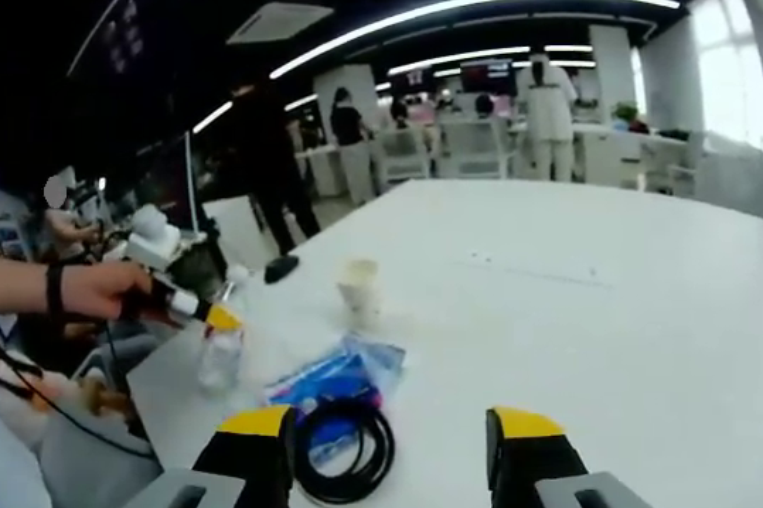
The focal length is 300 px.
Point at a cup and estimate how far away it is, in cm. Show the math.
Location: (358, 289)
Endpoints: (342, 295), (377, 293)
Size in pixels = √((377 − 342)² + (295 − 293)²) = 35 px
Actual size ≈ 4.9 cm
Depth = focal length × actual size ÷ size in pixels = 300 × 4.9 ÷ 35 = 42.0 cm
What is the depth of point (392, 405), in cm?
31.1
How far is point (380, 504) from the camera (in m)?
0.209
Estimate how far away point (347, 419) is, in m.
0.286
